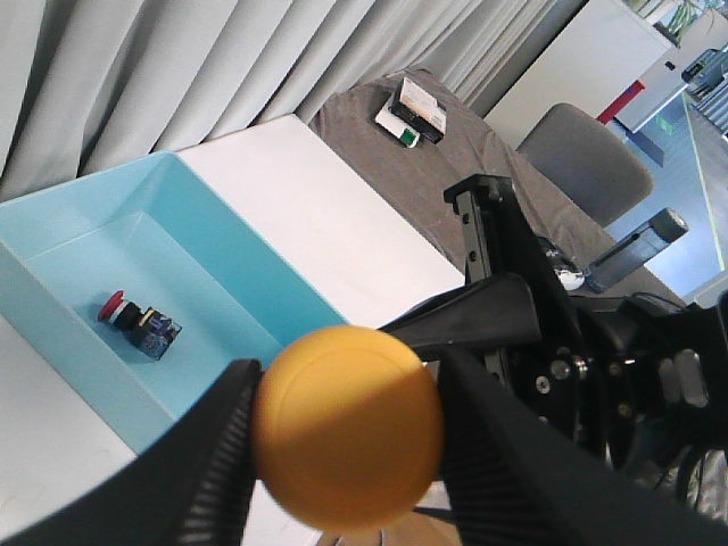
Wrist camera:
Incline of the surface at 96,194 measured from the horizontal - 88°
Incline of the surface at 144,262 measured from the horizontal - 2°
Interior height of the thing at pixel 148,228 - 10 cm
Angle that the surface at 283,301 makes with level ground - 87°
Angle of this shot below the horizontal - 38°
